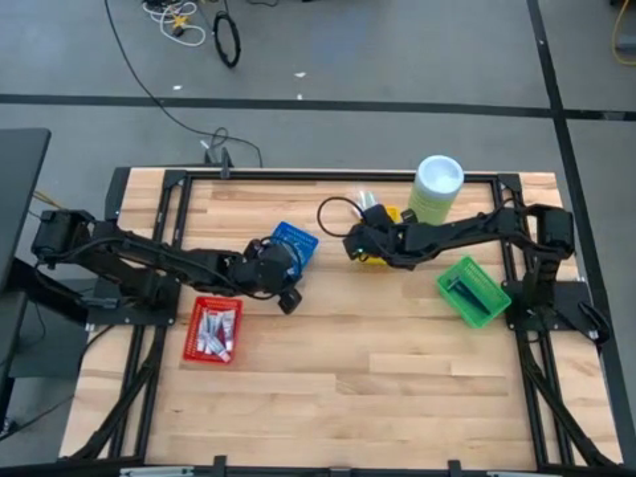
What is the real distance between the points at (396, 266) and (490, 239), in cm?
21.8
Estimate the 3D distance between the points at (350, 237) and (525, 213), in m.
0.34
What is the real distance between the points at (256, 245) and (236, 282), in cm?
15.5
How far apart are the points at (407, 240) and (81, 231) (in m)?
0.59
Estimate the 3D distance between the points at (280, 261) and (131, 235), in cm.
28.0
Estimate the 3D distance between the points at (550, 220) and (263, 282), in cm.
50.7
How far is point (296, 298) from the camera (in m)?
0.87
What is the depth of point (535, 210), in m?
0.73
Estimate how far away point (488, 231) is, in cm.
72.0
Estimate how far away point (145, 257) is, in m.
0.71
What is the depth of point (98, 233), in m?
0.68
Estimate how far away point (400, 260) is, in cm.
83.3
